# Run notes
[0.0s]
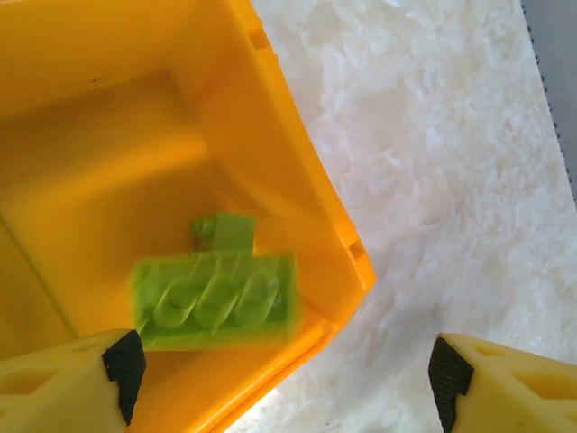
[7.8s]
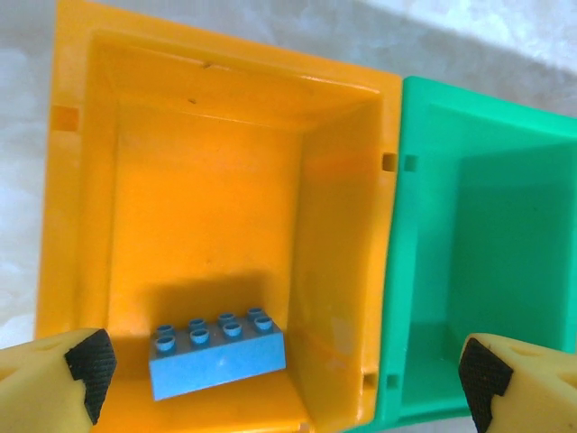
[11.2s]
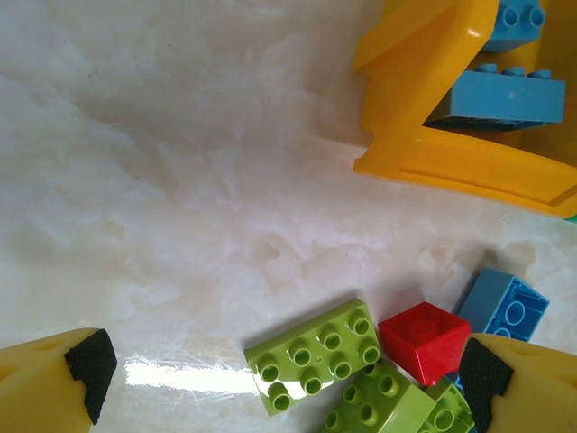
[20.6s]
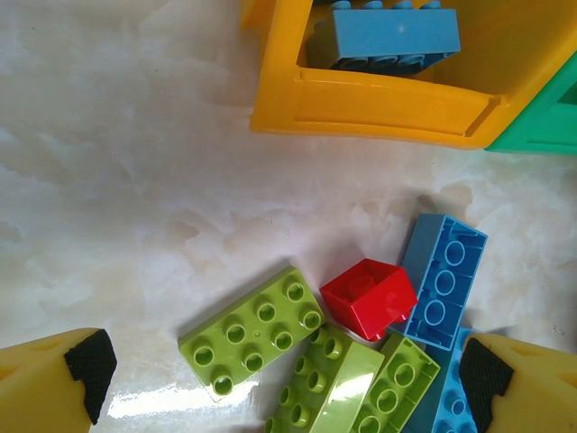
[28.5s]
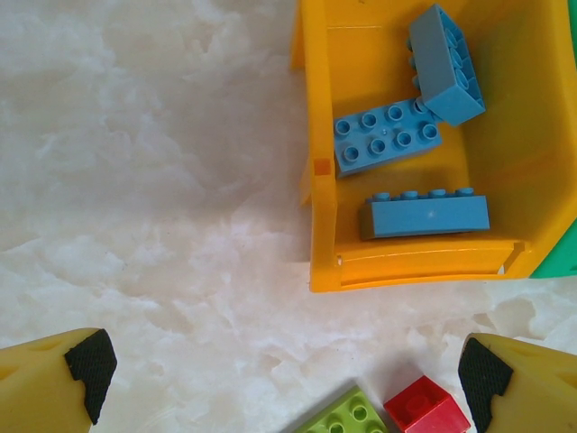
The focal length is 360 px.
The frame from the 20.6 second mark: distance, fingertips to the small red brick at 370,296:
0.071 m
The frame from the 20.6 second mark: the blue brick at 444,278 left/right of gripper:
Right
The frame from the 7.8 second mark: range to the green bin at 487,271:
0.224 m
